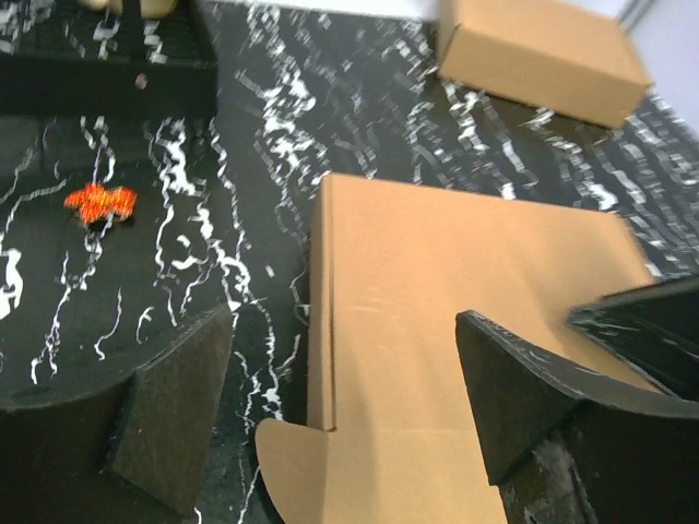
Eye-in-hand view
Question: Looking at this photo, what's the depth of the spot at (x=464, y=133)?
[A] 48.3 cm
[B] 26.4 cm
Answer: [A]

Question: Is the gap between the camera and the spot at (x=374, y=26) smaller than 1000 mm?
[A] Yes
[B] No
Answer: [A]

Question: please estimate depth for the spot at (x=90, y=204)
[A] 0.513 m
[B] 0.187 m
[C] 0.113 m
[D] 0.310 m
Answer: [D]

